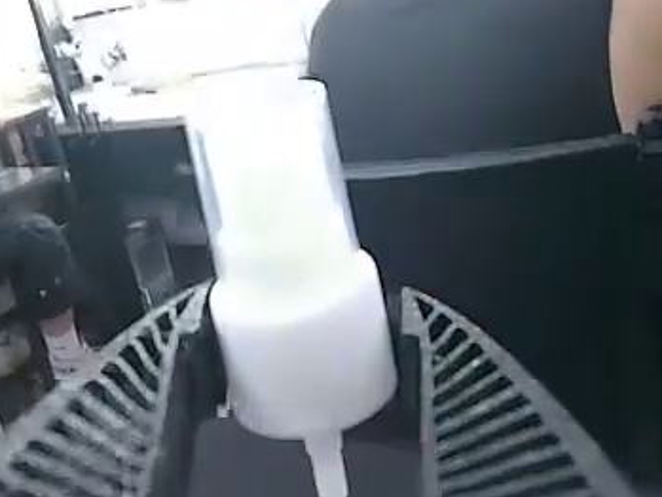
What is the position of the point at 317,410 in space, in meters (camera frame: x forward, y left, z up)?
(0.131, 0.002, -0.024)

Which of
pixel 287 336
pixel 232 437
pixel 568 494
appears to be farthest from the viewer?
pixel 232 437

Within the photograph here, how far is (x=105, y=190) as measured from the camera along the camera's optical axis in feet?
8.318

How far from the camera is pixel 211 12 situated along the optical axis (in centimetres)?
280.8

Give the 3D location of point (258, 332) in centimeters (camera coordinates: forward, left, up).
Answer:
(12.6, 1.0, -1.2)

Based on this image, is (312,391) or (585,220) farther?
(585,220)

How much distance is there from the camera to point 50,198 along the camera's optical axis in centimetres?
249.3

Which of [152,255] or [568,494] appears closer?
[568,494]

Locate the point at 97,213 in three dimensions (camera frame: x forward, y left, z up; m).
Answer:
(2.585, 0.703, 0.106)

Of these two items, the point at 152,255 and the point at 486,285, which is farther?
the point at 152,255

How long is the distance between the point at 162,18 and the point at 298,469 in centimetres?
251.1

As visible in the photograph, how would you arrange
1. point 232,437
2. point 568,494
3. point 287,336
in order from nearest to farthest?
point 568,494
point 287,336
point 232,437

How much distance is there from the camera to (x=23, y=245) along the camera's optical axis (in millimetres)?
2242

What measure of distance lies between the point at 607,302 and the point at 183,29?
2.336 meters

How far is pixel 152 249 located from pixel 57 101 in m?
0.649

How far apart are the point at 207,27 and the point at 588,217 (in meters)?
2.272

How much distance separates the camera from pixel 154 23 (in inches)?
114.60

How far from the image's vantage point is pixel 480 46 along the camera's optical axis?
33.12 inches

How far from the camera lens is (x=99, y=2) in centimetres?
316.6

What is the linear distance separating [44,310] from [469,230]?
175.9 centimetres

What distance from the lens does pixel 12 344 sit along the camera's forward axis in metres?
2.374

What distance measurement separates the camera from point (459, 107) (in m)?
0.850

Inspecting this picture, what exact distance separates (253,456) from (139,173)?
1.888 metres
